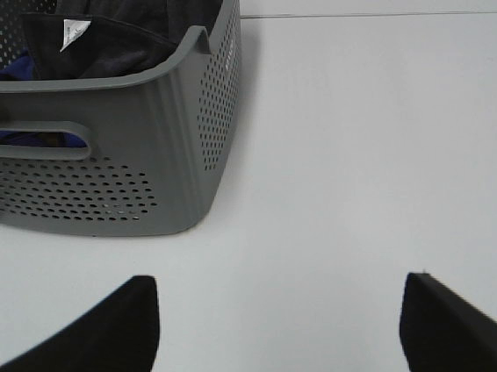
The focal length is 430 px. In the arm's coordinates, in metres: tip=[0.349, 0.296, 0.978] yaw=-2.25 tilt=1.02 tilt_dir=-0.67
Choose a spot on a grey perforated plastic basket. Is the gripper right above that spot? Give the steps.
Grey perforated plastic basket: pixel (133, 168)
Spot straight below the gripper: below the image
Gap right in the image ≈ -0.112 m
Gap up in the image ≈ 0.174 m
Image right, in the arm's axes = (cos(yaw), sin(yaw)) = (cos(-2.25), sin(-2.25)) = (-0.628, -0.778)
Image up, in the arm's axes = (-sin(yaw), cos(yaw)) = (0.778, -0.628)
Move = gap right * image right + gap up * image up = -0.112 * (-0.628, -0.778) + 0.174 * (0.778, -0.628) = (0.206, -0.022) m
Target = tip + move = (0.349, 0.296) + (0.206, -0.022) = (0.555, 0.274) m
Distance to move = sqrt(0.206^2 + (-0.022)^2) = 0.207 m
Lined up (within 0.02 m)? 0.207 >= 0.02, so no
